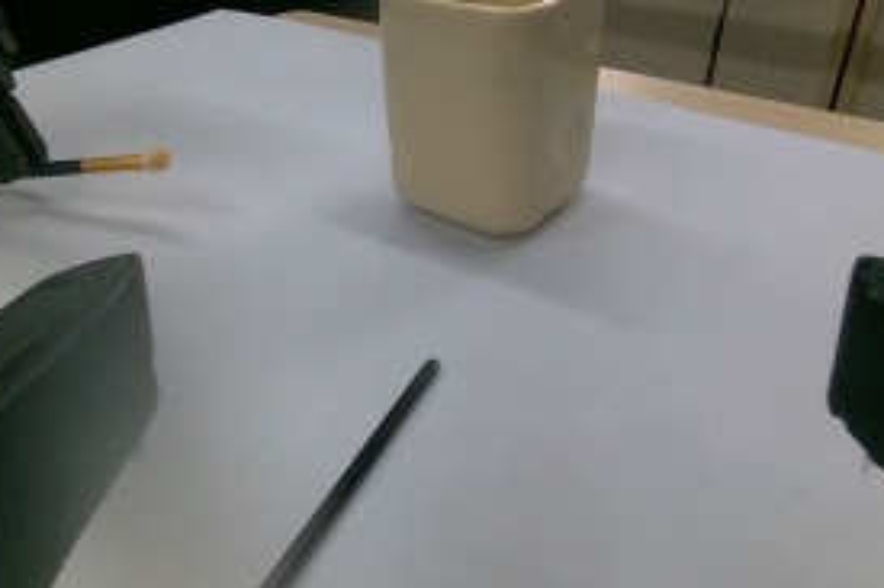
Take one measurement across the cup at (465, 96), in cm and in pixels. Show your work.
Actual size: about 9.5 cm
Edges: (387, 96), (593, 96)
Apparent size = 593 - 387 = 206 px
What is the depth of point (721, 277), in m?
0.30
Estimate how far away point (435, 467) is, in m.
0.22
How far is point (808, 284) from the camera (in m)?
0.30
